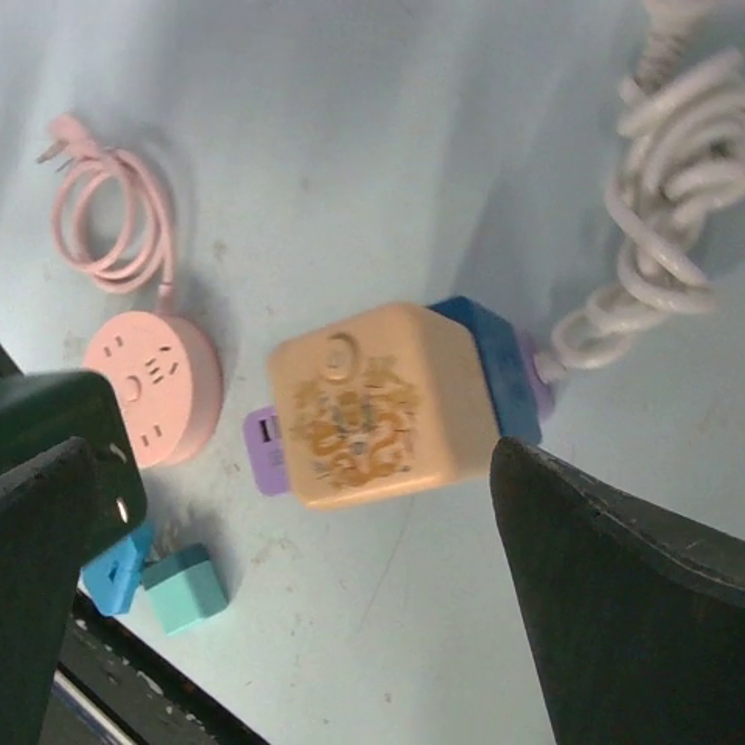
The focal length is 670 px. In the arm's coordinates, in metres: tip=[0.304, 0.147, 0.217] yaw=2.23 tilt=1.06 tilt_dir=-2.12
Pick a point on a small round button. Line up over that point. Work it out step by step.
Small round button: pixel (340, 345)
Where the gripper would land: (395, 445)
Error right in the picture: about -0.018 m
Error up in the picture: about 0.031 m
Picture right, in the arm's axes = (cos(yaw), sin(yaw)) = (cos(2.23), sin(2.23)) = (-0.612, 0.790)
Picture up, in the arm's axes = (-sin(yaw), cos(yaw)) = (-0.790, -0.612)
Move = error right * picture right + error up * picture up = -0.018 * (-0.612, 0.790) + 0.031 * (-0.790, -0.612) = (-0.013, -0.033) m
Target = tip + move = (0.304, 0.147) + (-0.013, -0.033) = (0.291, 0.114) m
Distance to move = sqrt((-0.013)^2 + (-0.033)^2) = 0.035 m
Lined up already (within 0.02 m)? 0.035 >= 0.02, so no
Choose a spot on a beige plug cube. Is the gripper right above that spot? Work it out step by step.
Beige plug cube: pixel (377, 379)
Where the gripper would land: (395, 445)
Error right in the picture: about -0.006 m
Error up in the picture: about 0.020 m
Picture right, in the arm's axes = (cos(yaw), sin(yaw)) = (cos(2.23), sin(2.23)) = (-0.612, 0.790)
Picture up, in the arm's axes = (-sin(yaw), cos(yaw)) = (-0.790, -0.612)
Move = error right * picture right + error up * picture up = -0.006 * (-0.612, 0.790) + 0.020 * (-0.790, -0.612) = (-0.012, -0.017) m
Target = tip + move = (0.304, 0.147) + (-0.012, -0.017) = (0.292, 0.130) m
Distance to move = sqrt((-0.012)^2 + (-0.017)^2) = 0.021 m
Lined up (within 0.02 m)? 0.021 >= 0.02, so no
